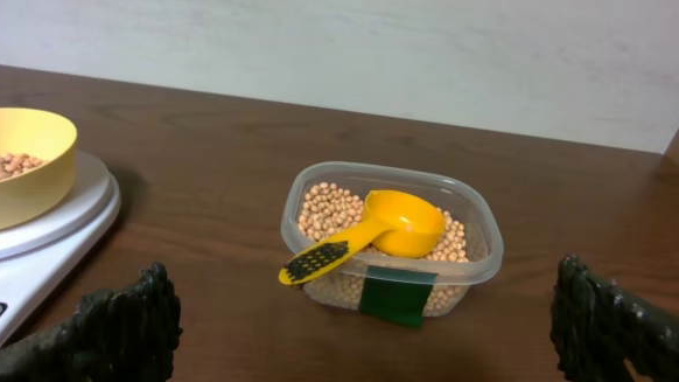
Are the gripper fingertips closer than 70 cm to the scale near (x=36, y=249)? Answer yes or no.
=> yes
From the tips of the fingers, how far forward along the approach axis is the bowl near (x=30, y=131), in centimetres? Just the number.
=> 22.1
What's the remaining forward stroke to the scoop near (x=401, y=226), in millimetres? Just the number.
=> 169
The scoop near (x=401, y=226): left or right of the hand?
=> right
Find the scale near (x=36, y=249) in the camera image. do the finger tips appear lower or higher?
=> lower
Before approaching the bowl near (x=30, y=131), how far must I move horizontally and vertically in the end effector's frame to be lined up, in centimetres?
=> 27.2 to the left / 2.9 down
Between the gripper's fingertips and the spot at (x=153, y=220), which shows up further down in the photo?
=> the gripper's fingertips
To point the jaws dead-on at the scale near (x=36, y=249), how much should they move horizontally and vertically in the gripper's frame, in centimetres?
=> 23.2 to the left / 9.3 down
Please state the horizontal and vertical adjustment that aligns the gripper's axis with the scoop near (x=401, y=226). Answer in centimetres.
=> 3.2 to the right / 8.5 down
